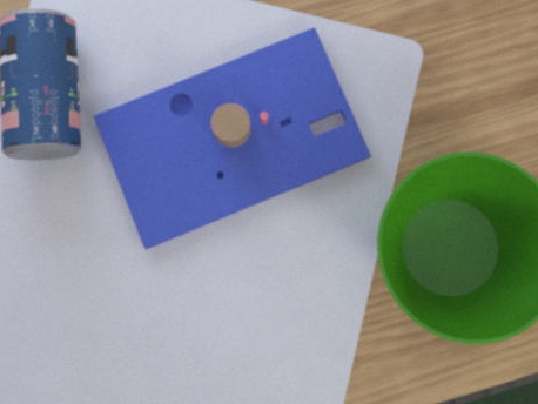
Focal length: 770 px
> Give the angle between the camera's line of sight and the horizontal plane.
86°
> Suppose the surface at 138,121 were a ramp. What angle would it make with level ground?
0°
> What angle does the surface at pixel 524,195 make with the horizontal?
68°
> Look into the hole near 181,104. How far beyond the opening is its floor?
6 mm
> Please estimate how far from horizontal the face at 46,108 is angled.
24°
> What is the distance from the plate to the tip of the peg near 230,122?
36 mm
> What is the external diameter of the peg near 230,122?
33 mm
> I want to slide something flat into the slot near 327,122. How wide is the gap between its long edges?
13 mm
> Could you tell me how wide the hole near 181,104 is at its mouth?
21 mm
